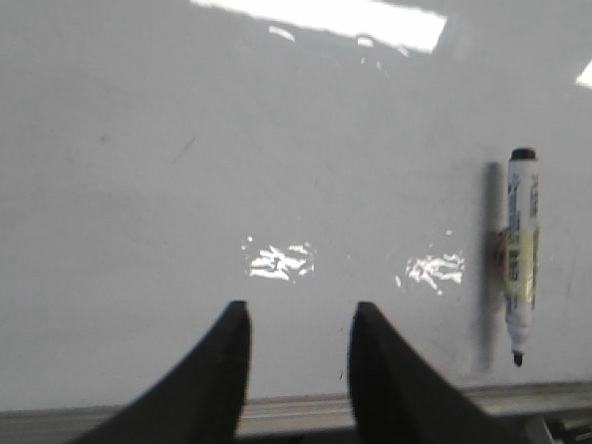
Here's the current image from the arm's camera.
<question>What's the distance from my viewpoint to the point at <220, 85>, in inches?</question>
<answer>Its depth is about 9.5 in.</answer>
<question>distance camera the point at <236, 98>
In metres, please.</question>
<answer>Roughly 0.245 m from the viewpoint.</answer>
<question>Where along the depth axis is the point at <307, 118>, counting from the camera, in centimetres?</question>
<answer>About 25.8 cm from the camera.</answer>
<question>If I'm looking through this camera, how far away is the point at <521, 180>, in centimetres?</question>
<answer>Maybe 28.5 cm.</answer>
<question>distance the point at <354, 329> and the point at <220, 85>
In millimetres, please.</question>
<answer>approx 170 mm</answer>
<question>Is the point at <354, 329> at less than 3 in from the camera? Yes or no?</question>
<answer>No</answer>
